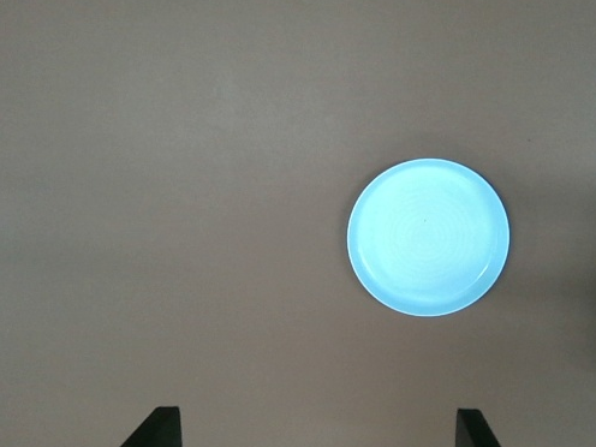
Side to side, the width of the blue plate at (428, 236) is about 18.5 centimeters.
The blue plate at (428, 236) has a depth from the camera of 55.3 centimeters.
